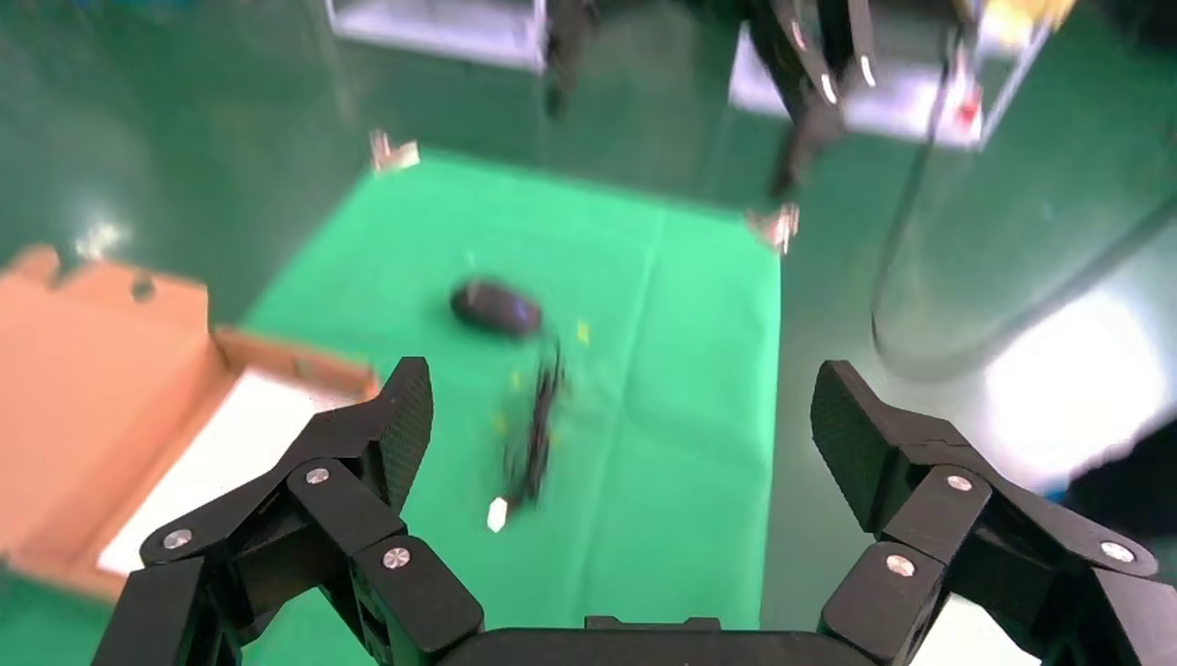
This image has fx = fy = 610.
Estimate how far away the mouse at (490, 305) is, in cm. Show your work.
Physical span ≈ 10.0 cm
Edges: (452, 294), (541, 321)
Apparent span = √((541 - 452)² + (321 - 294)²) = 93 px
Depth = focal length · physical span / apparent span = 610 · 10.0 / 93 = 65.6 cm
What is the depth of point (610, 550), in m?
0.51
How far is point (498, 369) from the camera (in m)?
0.62
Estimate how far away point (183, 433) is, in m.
0.55
